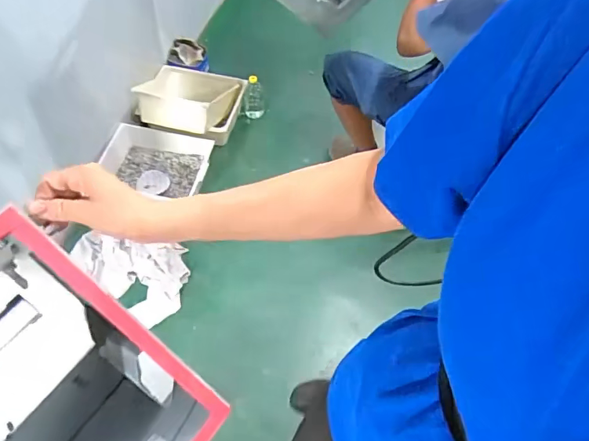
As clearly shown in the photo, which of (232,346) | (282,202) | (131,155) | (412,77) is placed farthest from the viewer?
(131,155)

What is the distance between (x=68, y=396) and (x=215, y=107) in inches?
43.83

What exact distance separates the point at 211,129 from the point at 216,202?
1242 millimetres

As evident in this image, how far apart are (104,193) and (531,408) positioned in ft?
1.193

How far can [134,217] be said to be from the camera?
418 mm

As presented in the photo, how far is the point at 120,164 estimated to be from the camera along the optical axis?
1.694m

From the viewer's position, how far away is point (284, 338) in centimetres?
136.8

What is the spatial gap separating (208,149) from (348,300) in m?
0.740

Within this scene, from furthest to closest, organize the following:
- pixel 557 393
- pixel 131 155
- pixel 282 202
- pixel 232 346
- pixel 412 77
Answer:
1. pixel 131 155
2. pixel 232 346
3. pixel 412 77
4. pixel 282 202
5. pixel 557 393

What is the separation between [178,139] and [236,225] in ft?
4.220

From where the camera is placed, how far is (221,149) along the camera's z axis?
1671mm

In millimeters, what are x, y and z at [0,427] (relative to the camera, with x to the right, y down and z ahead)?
(-410, 289, 622)

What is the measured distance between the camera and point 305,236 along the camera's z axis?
17.01 inches

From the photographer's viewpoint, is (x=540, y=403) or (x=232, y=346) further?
(x=232, y=346)

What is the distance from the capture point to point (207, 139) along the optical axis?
63.89 inches

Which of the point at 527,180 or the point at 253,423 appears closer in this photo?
the point at 527,180

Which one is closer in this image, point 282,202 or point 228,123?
point 282,202

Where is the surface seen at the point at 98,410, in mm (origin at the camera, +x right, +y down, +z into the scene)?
(-305, 295, 698)

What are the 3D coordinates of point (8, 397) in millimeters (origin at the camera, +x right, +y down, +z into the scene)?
(-405, 252, 633)

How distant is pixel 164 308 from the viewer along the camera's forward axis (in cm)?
136.8

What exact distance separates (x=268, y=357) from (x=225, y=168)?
722 mm

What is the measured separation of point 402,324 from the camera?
44.3 centimetres

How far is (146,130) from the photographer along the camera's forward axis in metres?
1.624
